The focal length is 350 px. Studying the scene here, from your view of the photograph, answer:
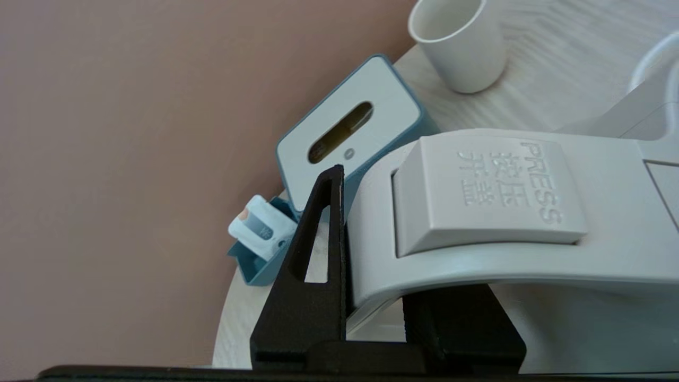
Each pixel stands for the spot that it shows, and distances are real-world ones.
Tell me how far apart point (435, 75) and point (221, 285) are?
18.97 inches

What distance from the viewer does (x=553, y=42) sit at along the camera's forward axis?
37.2cm

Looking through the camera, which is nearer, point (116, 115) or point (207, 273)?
point (116, 115)

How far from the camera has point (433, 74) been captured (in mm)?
449

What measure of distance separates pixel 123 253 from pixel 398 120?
40.4 cm

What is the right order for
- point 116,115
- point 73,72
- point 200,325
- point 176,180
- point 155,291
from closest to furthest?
1. point 73,72
2. point 116,115
3. point 176,180
4. point 155,291
5. point 200,325

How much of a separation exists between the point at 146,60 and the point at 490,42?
34.1 centimetres

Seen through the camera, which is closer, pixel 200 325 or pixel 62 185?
pixel 62 185

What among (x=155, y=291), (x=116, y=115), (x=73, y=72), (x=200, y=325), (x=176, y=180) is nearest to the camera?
(x=73, y=72)

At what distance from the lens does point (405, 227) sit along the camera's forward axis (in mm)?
76

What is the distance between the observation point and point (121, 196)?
415 millimetres

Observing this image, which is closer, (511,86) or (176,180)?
(511,86)

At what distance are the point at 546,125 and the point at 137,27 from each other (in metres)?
0.404

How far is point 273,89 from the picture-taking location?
1.403ft

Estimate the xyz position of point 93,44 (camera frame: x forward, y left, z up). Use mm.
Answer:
(309, 221, 135)

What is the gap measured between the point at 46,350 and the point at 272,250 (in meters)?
0.376

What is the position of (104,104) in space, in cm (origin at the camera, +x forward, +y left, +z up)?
(34.4, 23.5, 9.0)

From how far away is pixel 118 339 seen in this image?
565mm

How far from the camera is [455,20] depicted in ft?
1.215

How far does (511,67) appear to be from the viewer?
0.391 metres

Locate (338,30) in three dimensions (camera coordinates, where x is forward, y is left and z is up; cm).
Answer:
(41.8, 0.2, 19.9)

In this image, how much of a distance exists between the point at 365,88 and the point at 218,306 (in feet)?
1.583

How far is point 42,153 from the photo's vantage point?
0.344m
